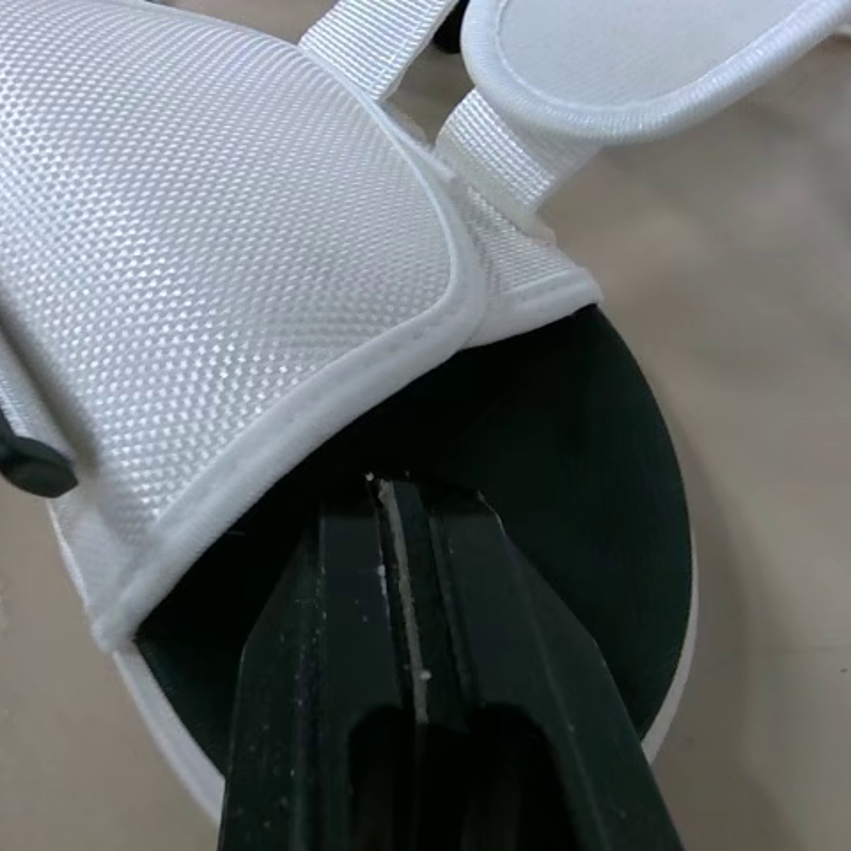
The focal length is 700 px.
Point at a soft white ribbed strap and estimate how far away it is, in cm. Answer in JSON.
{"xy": [516, 167], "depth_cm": 11.7}
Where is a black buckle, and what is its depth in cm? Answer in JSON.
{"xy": [32, 465], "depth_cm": 7.2}
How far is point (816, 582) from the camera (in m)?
0.11
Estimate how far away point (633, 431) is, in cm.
11.6
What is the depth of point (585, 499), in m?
0.11
